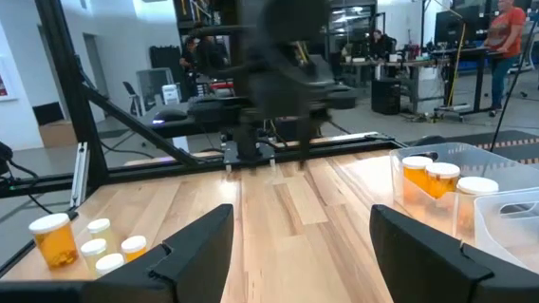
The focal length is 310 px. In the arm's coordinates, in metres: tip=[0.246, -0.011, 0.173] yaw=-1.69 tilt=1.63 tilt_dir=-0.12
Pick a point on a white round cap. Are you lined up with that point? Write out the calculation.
White round cap: pixel (49, 222)
Where the gripper would land if lowered vertically: below the picture
Error right in the picture ~ -0.334 m
Error up in the picture ~ 0.268 m
Picture right, in the arm's axes = (cos(yaw), sin(yaw)) = (cos(-1.69), sin(-1.69)) = (-0.119, -0.993)
Picture up, in the arm's axes = (-sin(yaw), cos(yaw)) = (0.993, -0.119)
Move = error right * picture right + error up * picture up = -0.334 * (-0.119, -0.993) + 0.268 * (0.993, -0.119) = (0.306, 0.300) m
Target = tip + move = (0.246, -0.011) + (0.306, 0.300) = (0.552, 0.289) m
Length of the move = sqrt(0.306**2 + 0.300**2) = 0.429 m
Lined up (within 0.02 m)? 0.429 >= 0.02, so no
